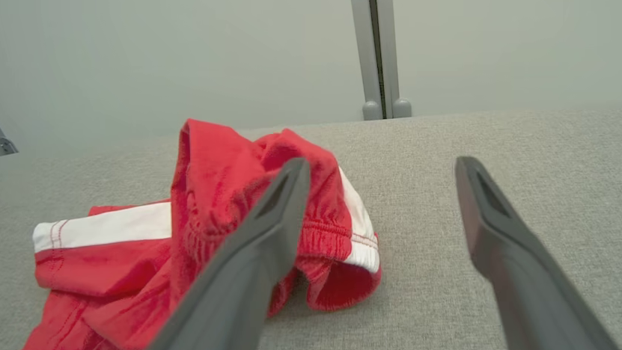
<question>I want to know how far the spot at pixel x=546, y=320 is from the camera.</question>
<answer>0.06 m</answer>
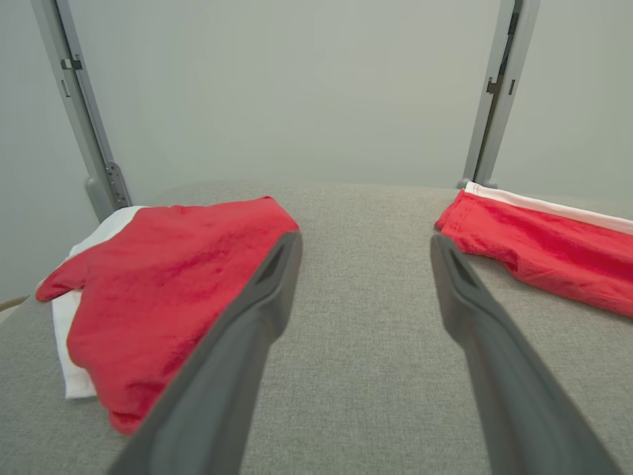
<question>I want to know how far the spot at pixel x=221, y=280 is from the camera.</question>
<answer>0.27 m</answer>
